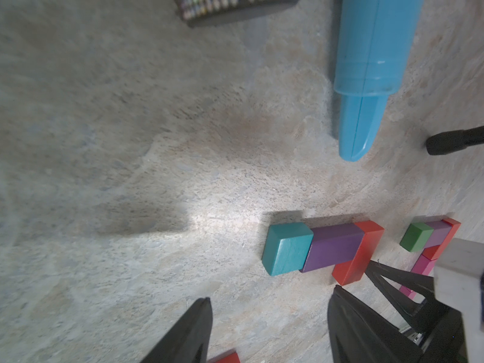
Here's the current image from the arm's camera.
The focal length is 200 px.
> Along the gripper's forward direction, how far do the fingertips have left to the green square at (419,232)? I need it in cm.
about 12.8 centimetres
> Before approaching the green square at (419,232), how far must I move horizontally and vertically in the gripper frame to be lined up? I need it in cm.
17.3 centimetres to the right, 6.1 centimetres down
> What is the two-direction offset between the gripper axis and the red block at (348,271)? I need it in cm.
7.3 centimetres to the right, 6.3 centimetres down
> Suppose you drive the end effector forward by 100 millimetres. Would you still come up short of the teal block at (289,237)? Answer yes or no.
no
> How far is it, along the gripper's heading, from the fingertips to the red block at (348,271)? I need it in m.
about 0.075 metres
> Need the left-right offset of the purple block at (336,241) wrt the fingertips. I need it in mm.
50 millimetres to the right
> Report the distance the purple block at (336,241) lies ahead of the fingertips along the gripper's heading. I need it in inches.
about 2.4 inches
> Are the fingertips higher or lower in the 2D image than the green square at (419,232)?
lower
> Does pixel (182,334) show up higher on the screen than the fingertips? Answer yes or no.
no
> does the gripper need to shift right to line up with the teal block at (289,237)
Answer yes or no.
yes
